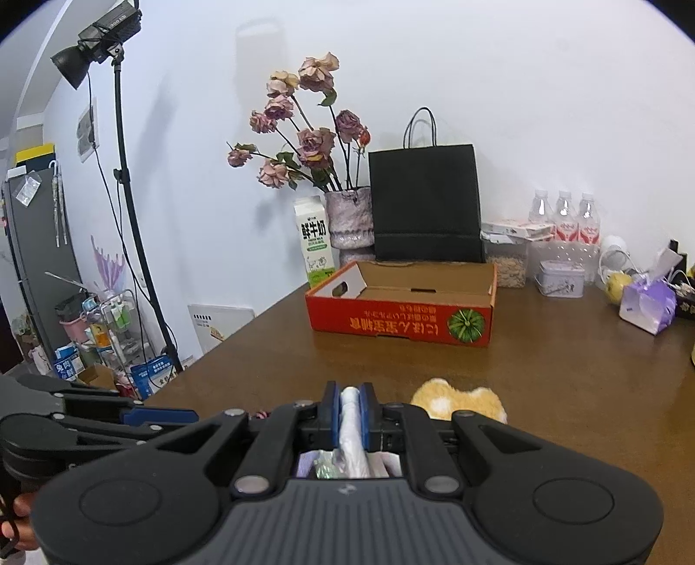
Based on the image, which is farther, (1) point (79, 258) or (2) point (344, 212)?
(1) point (79, 258)

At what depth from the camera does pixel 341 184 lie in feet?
2.564

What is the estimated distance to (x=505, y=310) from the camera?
0.581 m

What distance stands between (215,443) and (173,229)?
4.701 feet

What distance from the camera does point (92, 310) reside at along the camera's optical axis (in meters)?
1.507

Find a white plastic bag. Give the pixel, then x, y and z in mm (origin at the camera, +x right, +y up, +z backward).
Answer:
(353,430), at (2, -38, -100)

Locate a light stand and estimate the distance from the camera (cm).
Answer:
(126, 182), 71.0 cm

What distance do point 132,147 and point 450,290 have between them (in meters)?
1.556

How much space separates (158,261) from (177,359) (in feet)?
2.256

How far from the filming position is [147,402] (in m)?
0.447

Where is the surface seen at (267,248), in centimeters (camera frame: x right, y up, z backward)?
(-27.5, 22.1, -106.4)

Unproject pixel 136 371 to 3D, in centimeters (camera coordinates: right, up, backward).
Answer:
(-115.2, -31.4, -146.5)

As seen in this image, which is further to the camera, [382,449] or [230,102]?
[230,102]

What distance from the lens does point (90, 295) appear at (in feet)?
6.075

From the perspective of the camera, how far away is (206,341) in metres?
1.434

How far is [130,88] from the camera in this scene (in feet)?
3.316

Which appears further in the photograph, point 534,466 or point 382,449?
point 382,449

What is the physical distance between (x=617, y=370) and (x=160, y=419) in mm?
551

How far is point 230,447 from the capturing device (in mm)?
73
